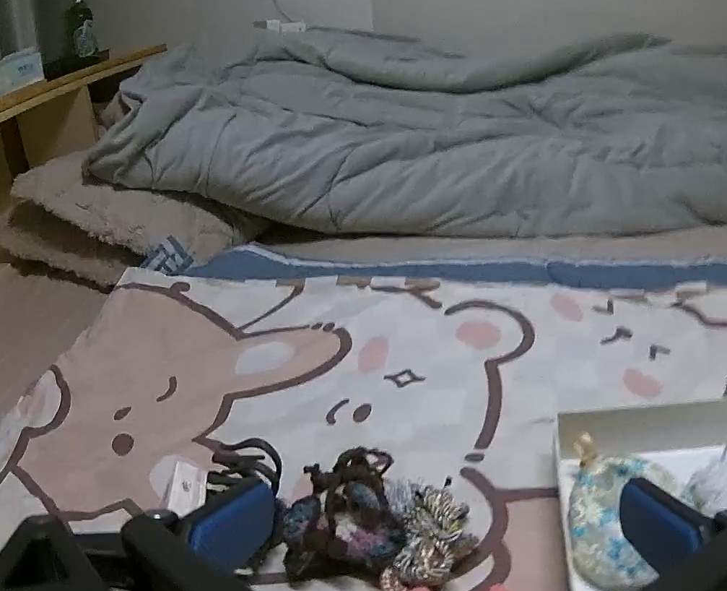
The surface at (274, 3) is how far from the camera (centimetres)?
About 119.1 centimetres.
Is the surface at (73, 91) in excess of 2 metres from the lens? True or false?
False
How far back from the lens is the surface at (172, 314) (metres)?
I'd estimate 0.632 metres.
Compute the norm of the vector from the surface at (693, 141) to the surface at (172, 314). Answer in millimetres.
I get 784 millimetres.
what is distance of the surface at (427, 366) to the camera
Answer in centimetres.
Roughly 50.0 centimetres from the viewpoint.
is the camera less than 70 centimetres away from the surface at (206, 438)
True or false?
True
